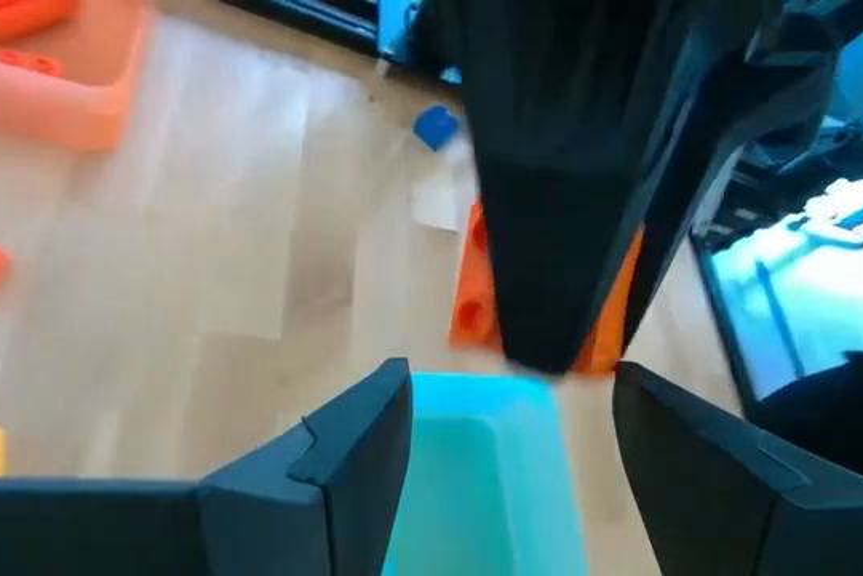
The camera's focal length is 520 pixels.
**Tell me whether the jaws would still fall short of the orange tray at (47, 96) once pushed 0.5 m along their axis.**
nope

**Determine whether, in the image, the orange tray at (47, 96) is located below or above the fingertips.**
The orange tray at (47, 96) appears above the fingertips in the image.

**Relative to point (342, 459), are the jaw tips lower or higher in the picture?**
The jaw tips are higher in the picture.

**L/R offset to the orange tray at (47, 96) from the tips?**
That's 27.2 cm left.

